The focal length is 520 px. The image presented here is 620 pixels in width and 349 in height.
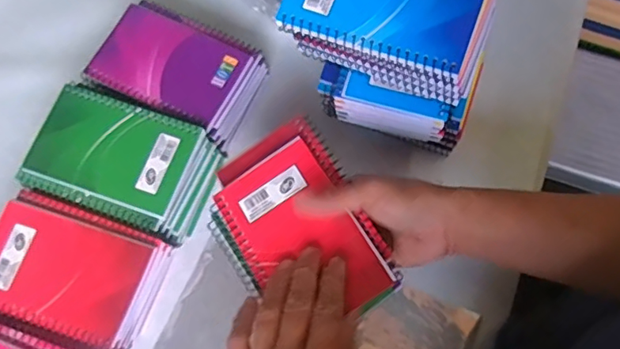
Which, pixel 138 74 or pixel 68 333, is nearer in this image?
pixel 68 333

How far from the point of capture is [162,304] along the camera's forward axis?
491mm

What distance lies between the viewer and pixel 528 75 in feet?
1.654

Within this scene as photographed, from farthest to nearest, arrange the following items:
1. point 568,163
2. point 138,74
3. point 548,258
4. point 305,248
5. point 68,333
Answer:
point 568,163, point 138,74, point 68,333, point 305,248, point 548,258

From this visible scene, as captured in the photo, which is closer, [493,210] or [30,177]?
[493,210]

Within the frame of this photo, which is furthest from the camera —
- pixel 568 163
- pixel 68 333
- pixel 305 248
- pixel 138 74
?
pixel 568 163

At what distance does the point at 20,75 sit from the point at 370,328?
43.1cm

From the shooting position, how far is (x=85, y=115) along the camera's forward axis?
18.73 inches

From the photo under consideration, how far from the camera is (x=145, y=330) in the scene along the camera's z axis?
1.583ft

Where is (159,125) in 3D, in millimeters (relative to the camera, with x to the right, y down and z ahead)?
(-126, -42, 465)

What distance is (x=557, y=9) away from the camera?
515 millimetres

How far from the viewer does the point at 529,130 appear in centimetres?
48.9

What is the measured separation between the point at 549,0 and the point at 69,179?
48.5 cm

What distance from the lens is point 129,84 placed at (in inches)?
19.26

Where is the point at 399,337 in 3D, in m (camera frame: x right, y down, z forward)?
(0.080, 0.143, 0.463)

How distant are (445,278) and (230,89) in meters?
0.256

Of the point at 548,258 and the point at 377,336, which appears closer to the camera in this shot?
the point at 548,258

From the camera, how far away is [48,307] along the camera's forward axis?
0.446 m

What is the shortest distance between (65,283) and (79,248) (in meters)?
0.029

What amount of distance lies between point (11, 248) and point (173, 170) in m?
0.139

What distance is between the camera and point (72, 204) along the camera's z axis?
0.465 m

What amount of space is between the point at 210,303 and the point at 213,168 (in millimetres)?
120

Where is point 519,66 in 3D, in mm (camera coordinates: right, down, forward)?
(211, -109, 503)
